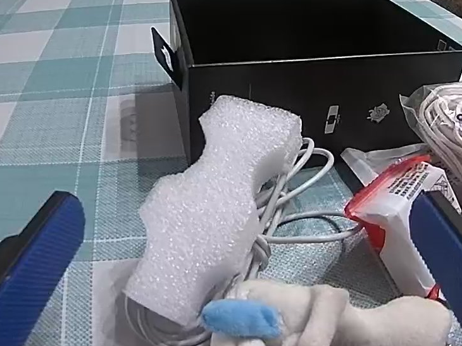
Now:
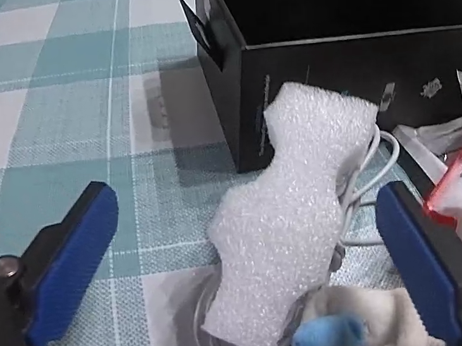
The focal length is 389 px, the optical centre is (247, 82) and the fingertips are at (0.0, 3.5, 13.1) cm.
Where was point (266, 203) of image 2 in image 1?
[188, 191]
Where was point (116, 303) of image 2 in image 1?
[67, 282]
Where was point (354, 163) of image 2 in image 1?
[278, 167]
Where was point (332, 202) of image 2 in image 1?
[246, 193]
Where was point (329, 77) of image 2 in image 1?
[271, 96]
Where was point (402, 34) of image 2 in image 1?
[348, 59]
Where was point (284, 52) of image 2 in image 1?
[227, 71]
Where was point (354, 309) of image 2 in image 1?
[271, 300]
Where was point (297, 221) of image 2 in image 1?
[213, 206]
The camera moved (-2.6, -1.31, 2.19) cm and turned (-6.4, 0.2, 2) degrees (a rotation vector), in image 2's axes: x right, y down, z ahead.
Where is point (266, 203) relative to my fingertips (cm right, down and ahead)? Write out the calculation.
Same point in image 1: (188, 191)
Lens distortion: small
With the camera's turn undone = (188, 191) rotated by (6.4, -0.2, -2) degrees = (191, 147)
Disparity in x = 191 - 266 = -75 px
Pixels from centre = 191 - 247 = -56 px
Depth = (focal length * move right - pixels from centre * move ahead) / disparity = (389 * (-2.6) - (-56) * 2.19) / (-75) = (-1011.4 - (-122.64)) / (-75) = -888.76 / (-75) = 11.9 cm
Right of the camera = (x - centre x) * depth / focal length = (266 - 247) * 11.9 / 389 = 0.6 cm
Down from the camera = (y - centre y) * depth / focal length = (203 - 82) * 11.9 / 389 = 3.7 cm
From the fingertips = (right, down, depth) - fingertips = (0.6, 3.7, 11.9) - (0.0, 3.5, 13.1) = (0.6, 0.2, -1.2) cm
Is that point where the fingertips would close? yes
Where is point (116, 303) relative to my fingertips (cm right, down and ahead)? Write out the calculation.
Same point in image 1: (67, 282)
Lens distortion: noticeable, but triangulation still works here
With the camera's turn undone = (67, 282) rotated by (6.4, -0.2, -2) degrees = (80, 236)
Disparity in y = 236 - 303 = -67 px
Pixels from centre = 236 - 82 = 154 px
Depth = (focal length * move down - pixels from centre * move ahead) / disparity = (389 * (-1.31) - 154 * 2.19) / (-67) = (-509.59 - 337.26) / (-67) = -846.85 / (-67) = 12.6 cm
Right of the camera: about -5.1 cm
Down from the camera: about 8.5 cm
From the fingertips = (right, down, depth) - fingertips = (-5.1, 8.5, 12.6) - (0.0, 3.5, 13.1) = (-5.1, 5.0, -0.5) cm
Is that point where the fingertips would close? no
